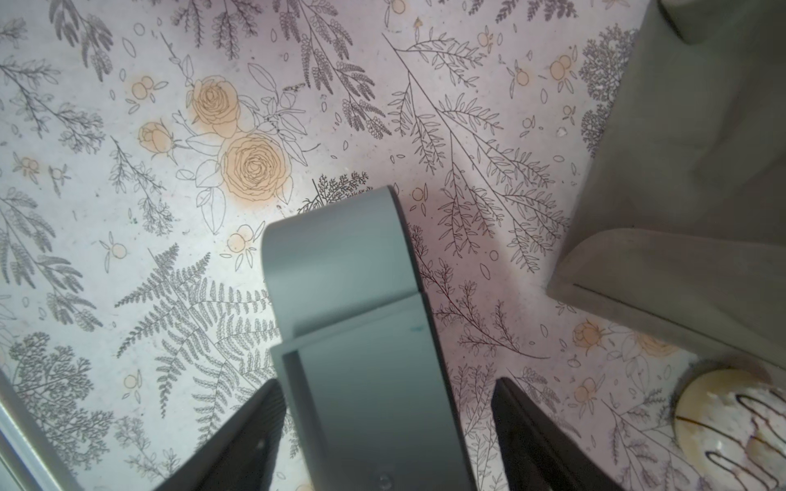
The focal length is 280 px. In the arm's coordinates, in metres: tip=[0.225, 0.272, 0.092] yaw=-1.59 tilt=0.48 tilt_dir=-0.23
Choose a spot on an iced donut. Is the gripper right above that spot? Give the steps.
Iced donut: pixel (710, 425)
Where the gripper would land: (390, 397)
Error right in the picture ≈ 0.209 m
Error up in the picture ≈ -0.056 m
Picture right, in the arm's axes = (cos(yaw), sin(yaw)) = (cos(-1.59), sin(-1.59)) = (-0.019, -1.000)
Picture up, in the arm's axes = (-sin(yaw), cos(yaw)) = (1.000, -0.019)
Move = error right × picture right + error up × picture up = 0.209 × (-0.019, -1.000) + (-0.056) × (1.000, -0.019) = (-0.060, -0.208) m
Goal = tip + move = (0.225, 0.272) + (-0.060, -0.208) = (0.165, 0.064) m
Distance to move = √((-0.060)² + (-0.208)²) = 0.216 m
Lined up (within 0.02 m)? 0.216 ≥ 0.02, so no
